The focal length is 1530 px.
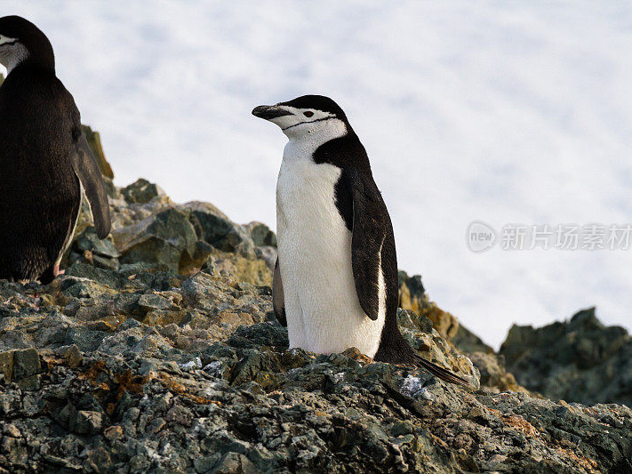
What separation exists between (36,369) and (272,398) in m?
1.03

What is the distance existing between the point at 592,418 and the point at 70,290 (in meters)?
5.51

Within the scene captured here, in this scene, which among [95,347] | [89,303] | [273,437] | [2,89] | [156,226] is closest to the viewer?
[273,437]

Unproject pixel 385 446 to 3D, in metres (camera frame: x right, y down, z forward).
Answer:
(0.27, 0.82, 6.02)

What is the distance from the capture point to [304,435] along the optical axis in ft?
19.9

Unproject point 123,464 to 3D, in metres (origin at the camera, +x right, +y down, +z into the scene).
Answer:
(-0.71, 0.84, 5.67)

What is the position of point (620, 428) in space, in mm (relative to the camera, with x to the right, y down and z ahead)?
(1683, 1058, 8491)

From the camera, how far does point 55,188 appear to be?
526 inches

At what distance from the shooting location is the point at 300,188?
930 centimetres

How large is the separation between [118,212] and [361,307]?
1144 cm

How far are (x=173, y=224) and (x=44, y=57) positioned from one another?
3.76 meters

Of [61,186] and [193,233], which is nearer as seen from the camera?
[61,186]

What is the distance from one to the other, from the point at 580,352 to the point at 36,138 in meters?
20.0

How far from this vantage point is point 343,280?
916cm

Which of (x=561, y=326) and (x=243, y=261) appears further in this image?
(x=561, y=326)

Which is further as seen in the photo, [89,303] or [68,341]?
[89,303]

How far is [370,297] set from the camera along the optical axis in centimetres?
898

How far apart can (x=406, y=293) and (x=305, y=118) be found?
861 cm

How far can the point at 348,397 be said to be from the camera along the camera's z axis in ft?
22.6

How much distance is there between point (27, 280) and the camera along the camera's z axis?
1373cm

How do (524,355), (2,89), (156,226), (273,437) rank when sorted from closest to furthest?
(273,437), (2,89), (156,226), (524,355)

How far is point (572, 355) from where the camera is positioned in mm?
31379

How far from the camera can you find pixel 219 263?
1761 centimetres
